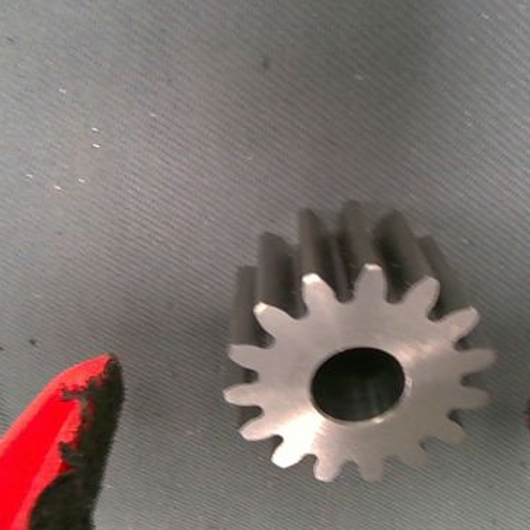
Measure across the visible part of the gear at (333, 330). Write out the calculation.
Real size: about 4.5 cm
Edges: (276, 236), (414, 465)
Size in the image = sqrt((414 - 276)^2 + (465 - 236)^2) = 267 px
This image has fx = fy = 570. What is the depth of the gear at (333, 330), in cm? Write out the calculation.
Distance = focal length * real size / size in the image = 570 * 4.5 / 267 = 9.6 cm
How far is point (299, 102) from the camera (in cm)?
9.2
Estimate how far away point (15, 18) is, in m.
0.09
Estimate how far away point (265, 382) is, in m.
0.09
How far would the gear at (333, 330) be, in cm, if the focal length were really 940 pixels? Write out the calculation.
Distance = focal length * real size / size in the image = 940 * 4.5 / 267 = 15.8 cm
